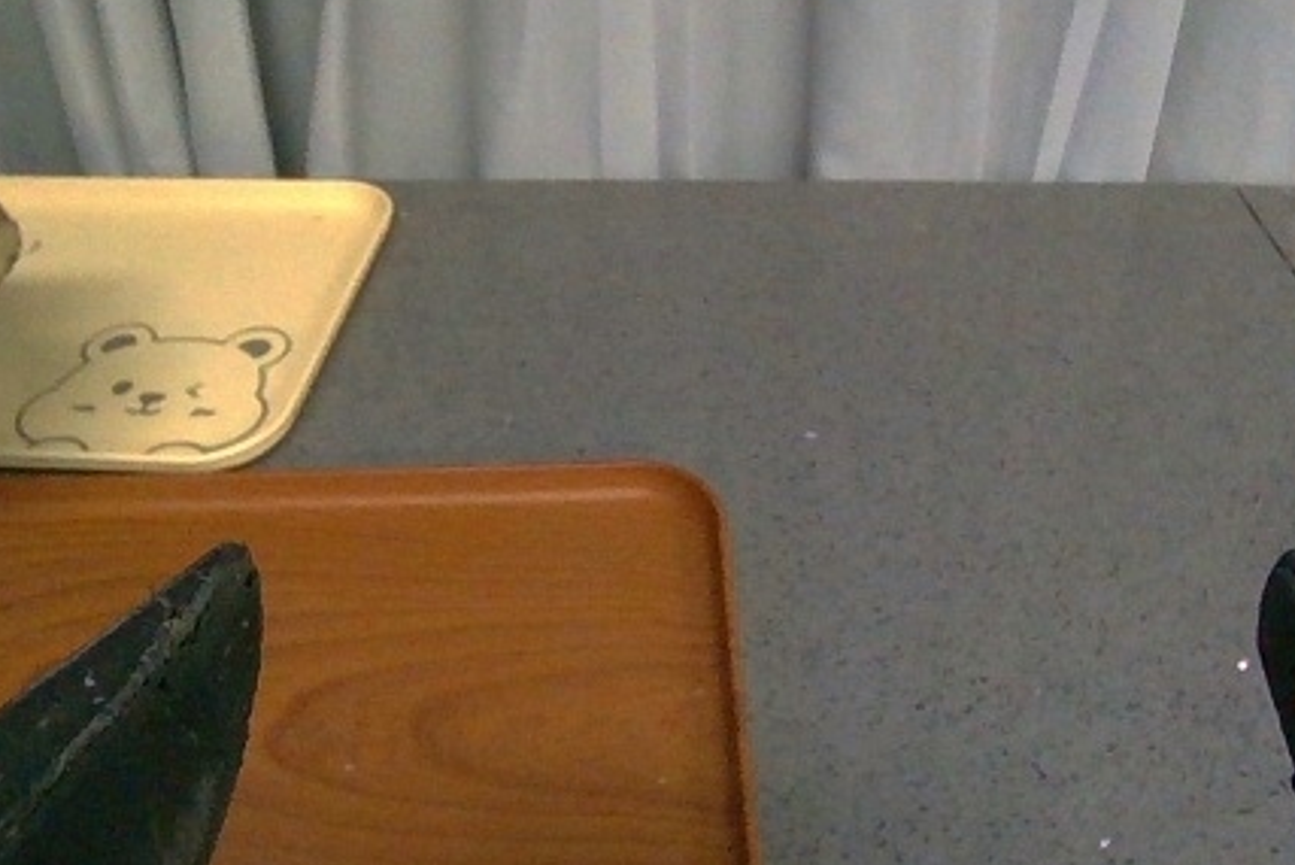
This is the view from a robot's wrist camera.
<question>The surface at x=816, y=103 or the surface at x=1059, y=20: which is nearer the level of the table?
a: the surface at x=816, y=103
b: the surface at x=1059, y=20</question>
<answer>a</answer>
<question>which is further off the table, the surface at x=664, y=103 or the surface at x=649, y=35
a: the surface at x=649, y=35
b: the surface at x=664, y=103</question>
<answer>a</answer>
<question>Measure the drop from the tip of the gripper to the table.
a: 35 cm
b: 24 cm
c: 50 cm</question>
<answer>b</answer>
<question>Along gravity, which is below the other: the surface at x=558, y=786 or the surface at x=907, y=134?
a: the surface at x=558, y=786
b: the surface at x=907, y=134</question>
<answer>a</answer>
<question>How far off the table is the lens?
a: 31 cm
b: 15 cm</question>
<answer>a</answer>
